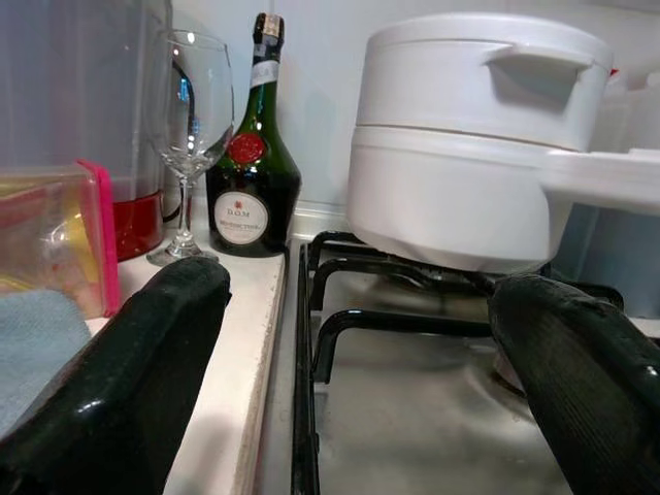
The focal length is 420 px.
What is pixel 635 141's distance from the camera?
39.5cm

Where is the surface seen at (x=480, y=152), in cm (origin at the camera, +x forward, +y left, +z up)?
(27.9, -10.2, 6.2)

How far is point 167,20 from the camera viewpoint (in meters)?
0.40

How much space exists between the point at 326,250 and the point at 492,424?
0.798 feet

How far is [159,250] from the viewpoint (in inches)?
16.27

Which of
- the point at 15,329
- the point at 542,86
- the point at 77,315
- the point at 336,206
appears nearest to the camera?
the point at 15,329

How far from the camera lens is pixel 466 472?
170 mm

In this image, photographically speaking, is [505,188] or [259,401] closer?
[259,401]

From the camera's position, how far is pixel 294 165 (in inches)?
17.99

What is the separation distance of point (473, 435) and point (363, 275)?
0.22 meters

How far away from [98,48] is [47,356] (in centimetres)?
24.2

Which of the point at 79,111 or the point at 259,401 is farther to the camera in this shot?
the point at 79,111

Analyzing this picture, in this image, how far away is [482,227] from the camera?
0.29 meters

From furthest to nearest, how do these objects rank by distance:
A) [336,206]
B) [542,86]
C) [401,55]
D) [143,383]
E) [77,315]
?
[336,206], [401,55], [542,86], [77,315], [143,383]

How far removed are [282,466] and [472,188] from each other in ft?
0.70

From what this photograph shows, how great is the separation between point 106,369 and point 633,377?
0.249ft

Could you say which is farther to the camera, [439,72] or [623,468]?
[439,72]

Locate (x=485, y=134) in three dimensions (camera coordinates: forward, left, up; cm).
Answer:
(27.8, -10.5, 7.4)

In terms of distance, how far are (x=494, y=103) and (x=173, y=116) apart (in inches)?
10.84

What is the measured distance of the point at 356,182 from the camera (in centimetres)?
35.8

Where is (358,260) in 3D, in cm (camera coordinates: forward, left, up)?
(29.7, -2.1, -1.2)

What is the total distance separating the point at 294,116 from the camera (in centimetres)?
53.0

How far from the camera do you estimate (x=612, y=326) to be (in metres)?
0.07
